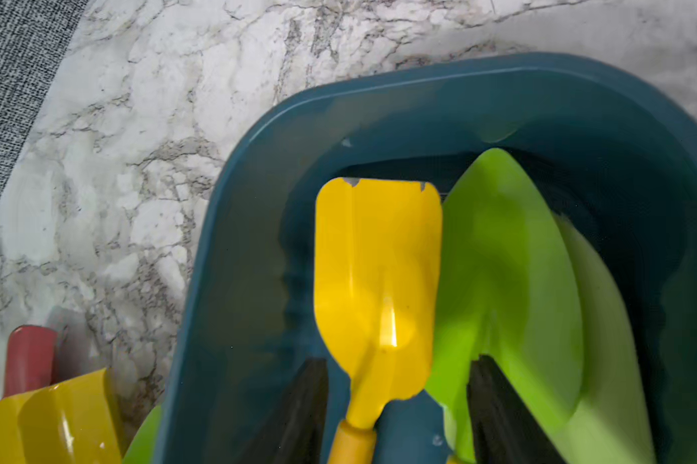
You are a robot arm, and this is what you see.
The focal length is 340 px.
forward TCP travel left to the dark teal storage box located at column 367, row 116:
68 mm
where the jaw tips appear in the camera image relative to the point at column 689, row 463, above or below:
above
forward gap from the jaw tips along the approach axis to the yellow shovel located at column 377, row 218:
34 mm
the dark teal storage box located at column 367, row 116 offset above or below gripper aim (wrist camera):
52 mm up
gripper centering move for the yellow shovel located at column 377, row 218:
7 mm to the left, 29 mm up
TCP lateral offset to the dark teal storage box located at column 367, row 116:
13 mm to the left
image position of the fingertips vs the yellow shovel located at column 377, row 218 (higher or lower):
lower
